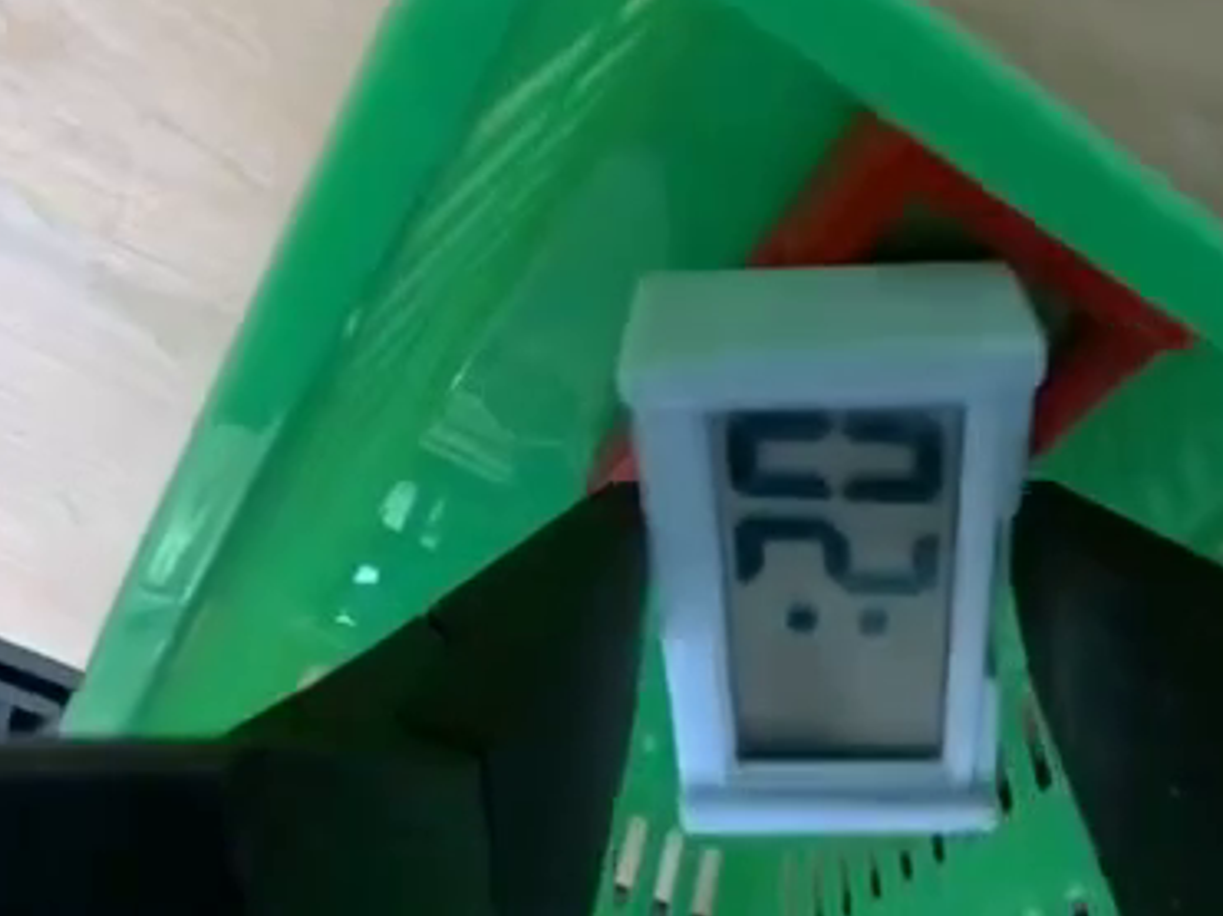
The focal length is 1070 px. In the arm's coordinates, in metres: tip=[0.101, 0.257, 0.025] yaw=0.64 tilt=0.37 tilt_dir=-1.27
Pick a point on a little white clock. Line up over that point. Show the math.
Little white clock: at (825, 551)
Spot straight below the gripper: (828, 518)
Error right in the picture ≈ 0.000 m
Error up in the picture ≈ 0.005 m, after correcting for the viewing angle (in raw pixels, the point is below the landing spot)
Picture right, in the arm's axes = (cos(yaw), sin(yaw)) = (cos(0.64), sin(0.64)) = (0.802, 0.597)
Picture up, in the arm's axes = (-sin(yaw), cos(yaw)) = (-0.597, 0.802)
Move = error right × picture right + error up × picture up = 0.000 × (0.802, 0.597) + 0.005 × (-0.597, 0.802) = (-0.003, 0.004) m
Target = tip + move = (0.101, 0.257) + (-0.003, 0.004) = (0.098, 0.261) m
Distance to move = √((-0.003)² + 0.004²) = 0.005 m
Lined up before moving (within 0.02 m)? 0.005 < 0.02, so yes
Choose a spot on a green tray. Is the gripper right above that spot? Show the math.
Green tray: at (492, 238)
Spot straight below the gripper: (828, 518)
Error right in the picture ≈ -0.042 m
Error up in the picture ≈ 0.012 m
Picture right, in the arm's axes = (cos(yaw), sin(yaw)) = (cos(0.64), sin(0.64)) = (0.802, 0.597)
Picture up, in the arm's axes = (-sin(yaw), cos(yaw)) = (-0.597, 0.802)
Move = error right × picture right + error up × picture up = -0.042 × (0.802, 0.597) + 0.012 × (-0.597, 0.802) = (-0.041, -0.015) m
Target = tip + move = (0.101, 0.257) + (-0.041, -0.015) = (0.060, 0.242) m
Distance to move = √((-0.041)² + (-0.015)²) = 0.044 m
Lined up (within 0.02 m)? 0.044 ≥ 0.02, so no
